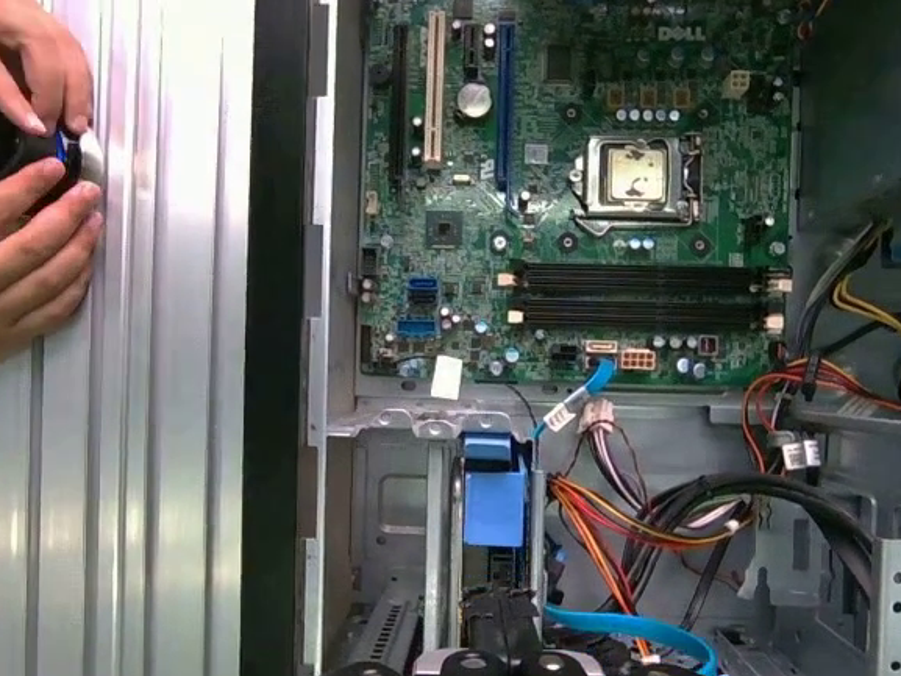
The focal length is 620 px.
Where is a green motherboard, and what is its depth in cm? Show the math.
Location: (578, 194)
Opposite edges: (363, 185), (791, 195)
Apparent size = √((791 − 363)² + (195 − 185)²) = 428 px
True size ≈ 24.5 cm
Depth = focal length × true size / apparent size = 620 × 24.5 / 428 = 35.5 cm
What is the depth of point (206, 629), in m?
0.387
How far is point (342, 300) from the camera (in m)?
0.333
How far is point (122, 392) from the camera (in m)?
0.389
